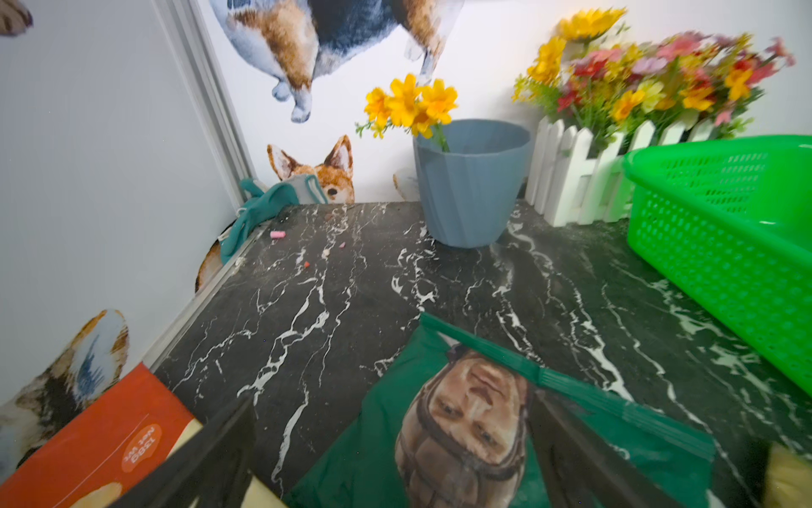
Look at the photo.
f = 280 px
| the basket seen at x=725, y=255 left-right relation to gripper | right |
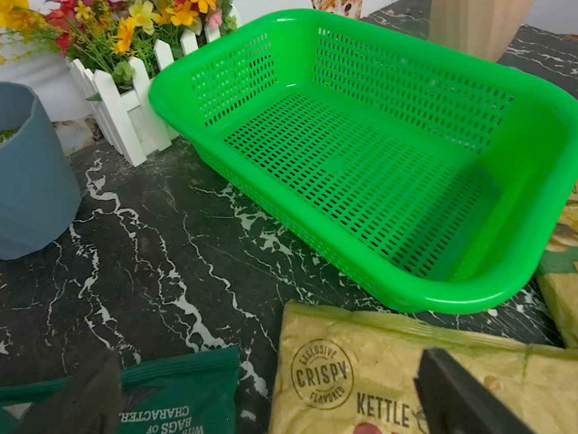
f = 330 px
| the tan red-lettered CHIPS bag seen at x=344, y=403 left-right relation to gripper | right |
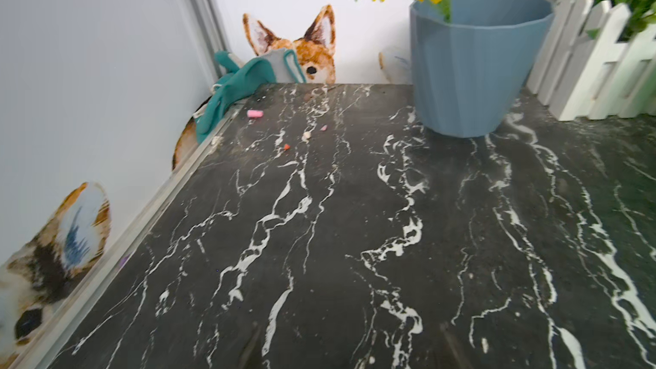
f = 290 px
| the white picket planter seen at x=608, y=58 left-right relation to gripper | right |
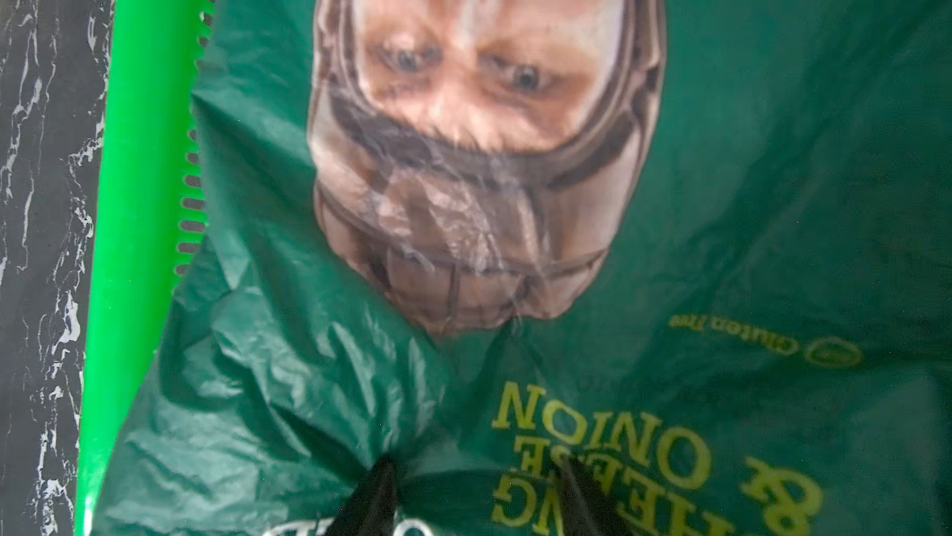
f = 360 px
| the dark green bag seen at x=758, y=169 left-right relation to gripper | right |
